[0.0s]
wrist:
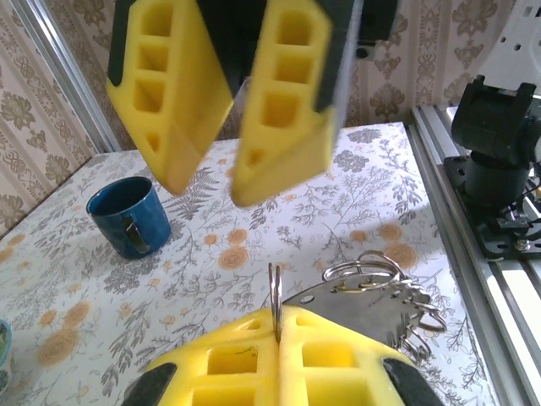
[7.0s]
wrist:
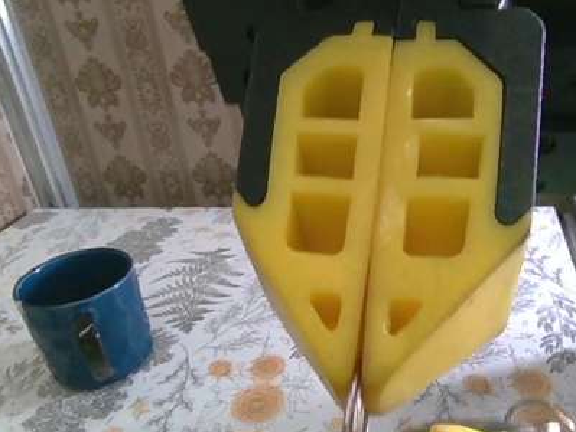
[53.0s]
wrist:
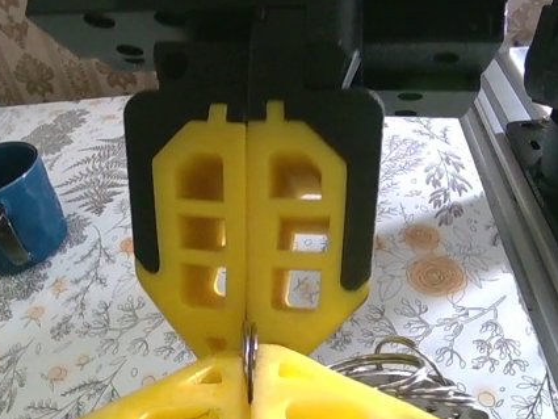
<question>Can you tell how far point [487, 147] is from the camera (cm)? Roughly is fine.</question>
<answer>I'd estimate 49 cm.</answer>
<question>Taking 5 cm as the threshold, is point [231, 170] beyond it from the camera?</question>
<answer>yes</answer>
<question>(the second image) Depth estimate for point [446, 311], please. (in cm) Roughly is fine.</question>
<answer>That's 9 cm.</answer>
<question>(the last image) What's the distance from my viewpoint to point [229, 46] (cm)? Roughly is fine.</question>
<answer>Depth: 10 cm.</answer>
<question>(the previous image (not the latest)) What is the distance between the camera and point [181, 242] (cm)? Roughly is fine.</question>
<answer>That's 68 cm.</answer>
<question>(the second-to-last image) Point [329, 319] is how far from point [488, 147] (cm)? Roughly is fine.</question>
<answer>It's about 4 cm.</answer>
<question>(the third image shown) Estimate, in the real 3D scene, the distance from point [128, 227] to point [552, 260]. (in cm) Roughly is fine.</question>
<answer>About 34 cm.</answer>
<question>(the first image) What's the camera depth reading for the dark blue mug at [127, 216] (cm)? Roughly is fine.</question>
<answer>Approximately 41 cm.</answer>
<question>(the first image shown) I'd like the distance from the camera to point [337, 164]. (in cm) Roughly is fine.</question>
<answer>55 cm from the camera.</answer>
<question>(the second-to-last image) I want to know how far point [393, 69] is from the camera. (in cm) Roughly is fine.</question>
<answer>Roughly 10 cm.</answer>
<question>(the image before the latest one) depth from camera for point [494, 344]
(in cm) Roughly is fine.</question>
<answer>About 43 cm from the camera.</answer>
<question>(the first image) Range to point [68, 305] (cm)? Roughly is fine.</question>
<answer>I'd estimate 42 cm.</answer>
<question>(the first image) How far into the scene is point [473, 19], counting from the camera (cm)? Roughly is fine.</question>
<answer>Estimated at 55 cm.</answer>
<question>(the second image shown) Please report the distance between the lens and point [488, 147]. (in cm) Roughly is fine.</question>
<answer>Looks like 9 cm.</answer>
